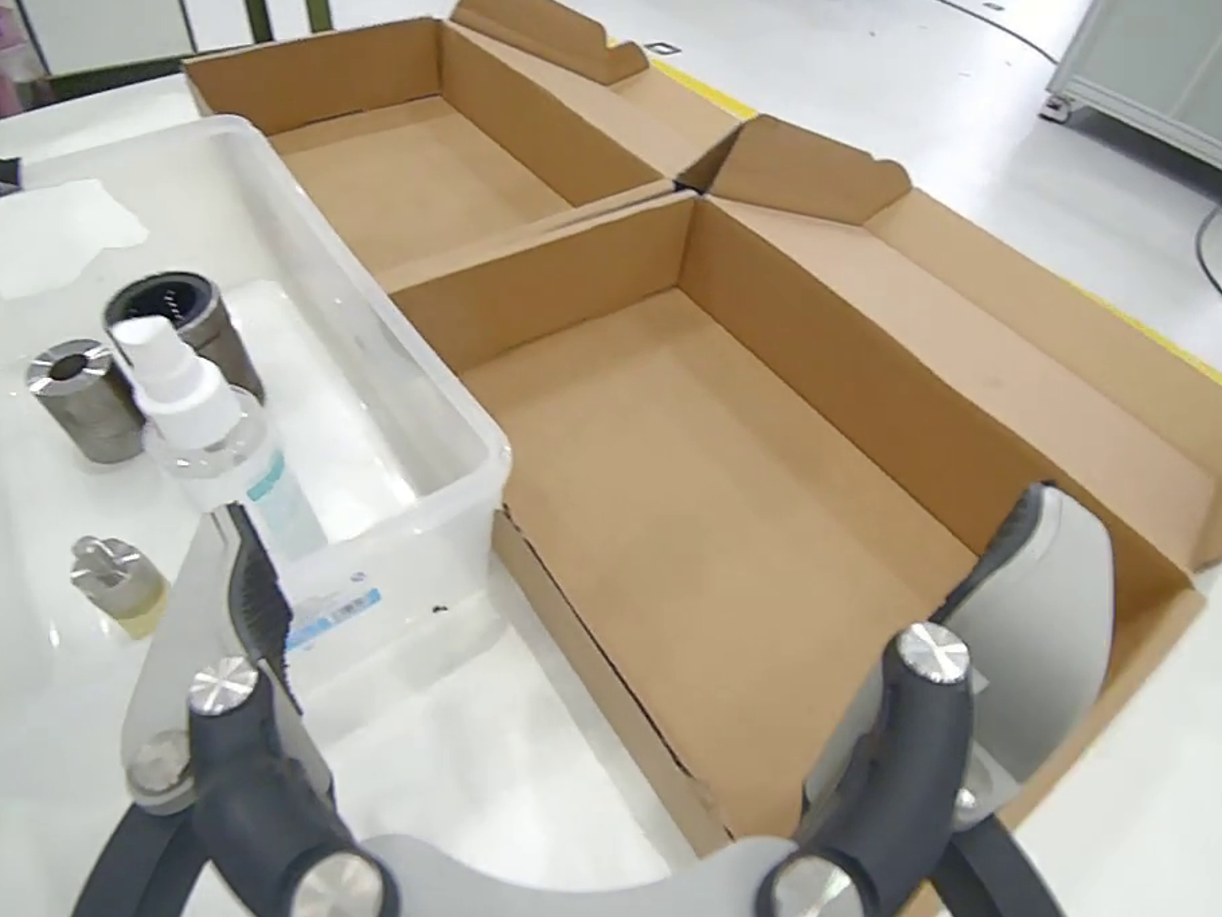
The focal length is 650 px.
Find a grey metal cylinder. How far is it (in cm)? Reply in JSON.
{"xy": [75, 378], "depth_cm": 29.5}
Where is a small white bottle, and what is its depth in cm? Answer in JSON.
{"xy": [207, 432], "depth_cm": 21.5}
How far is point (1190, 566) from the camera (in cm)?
25.4
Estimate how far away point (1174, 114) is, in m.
1.989
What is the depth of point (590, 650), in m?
0.243
